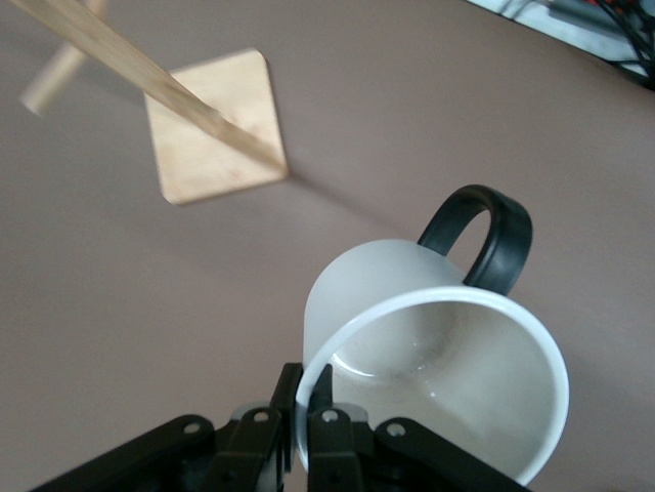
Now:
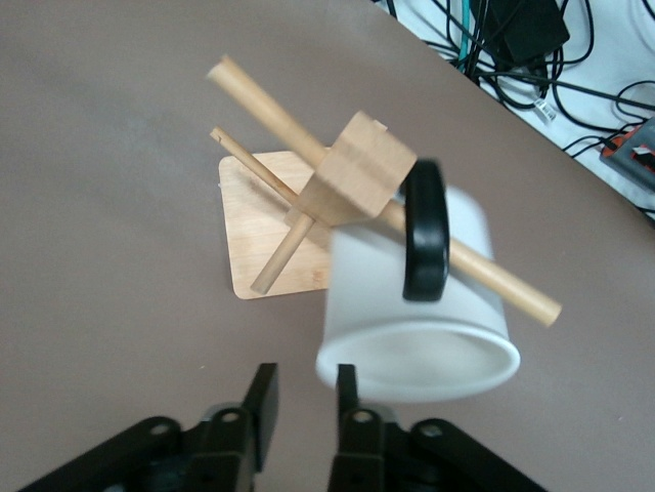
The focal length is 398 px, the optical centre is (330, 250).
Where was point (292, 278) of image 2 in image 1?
[215, 180]
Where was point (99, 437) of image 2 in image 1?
[74, 329]
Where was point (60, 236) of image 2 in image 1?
[38, 166]
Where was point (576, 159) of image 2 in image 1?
[518, 21]
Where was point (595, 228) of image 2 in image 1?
[547, 93]
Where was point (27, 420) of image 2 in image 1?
[24, 315]
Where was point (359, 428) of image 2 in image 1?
on the gripper
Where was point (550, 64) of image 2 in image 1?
out of view
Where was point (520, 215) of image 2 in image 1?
[448, 92]
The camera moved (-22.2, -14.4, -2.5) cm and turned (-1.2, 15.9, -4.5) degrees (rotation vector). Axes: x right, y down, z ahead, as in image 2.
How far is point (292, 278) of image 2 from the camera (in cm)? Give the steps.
Match in image 1: (215, 180)
Lens distortion: small
With the camera's turn undone = (215, 180) rotated by (1.2, -15.9, 4.5) degrees = (88, 147)
Shift in x = 88 − 292 = -204 px
Pixels from centre = 88 − 330 = -242 px
Depth = (focal length × move right − pixels from centre × move ahead) ÷ shift = (398 × (-22.2) − (-242) × (-2.5)) ÷ (-204) = (-8835.6 − 605) ÷ (-204) = -9440.6 ÷ (-204) = 46.3 cm
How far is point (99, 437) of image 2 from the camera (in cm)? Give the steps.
Match in image 1: (74, 329)
Lens distortion: small
With the camera's turn undone = (74, 329) rotated by (1.2, -15.9, 4.5) degrees = (-128, 310)
Shift in x = -128 − 99 = -227 px
Pixels from centre = -128 − 330 = -458 px
Depth = (focal length × move right − pixels from centre × move ahead) ÷ shift = (398 × (-22.2) − (-458) × (-2.5)) ÷ (-227) = (-8835.6 − 1145) ÷ (-227) = -9980.6 ÷ (-227) = 44.0 cm
